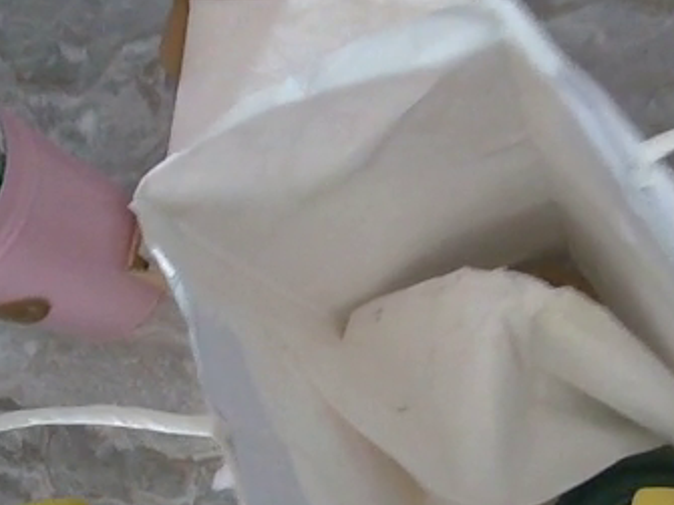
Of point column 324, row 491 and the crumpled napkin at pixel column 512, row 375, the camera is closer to point column 324, row 491.
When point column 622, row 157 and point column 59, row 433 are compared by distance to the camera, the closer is point column 622, row 157.
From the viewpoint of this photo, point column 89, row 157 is fifty-eight centimetres away.
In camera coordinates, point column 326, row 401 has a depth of twenty-nine centimetres.
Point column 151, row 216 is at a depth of twenty-two centimetres.
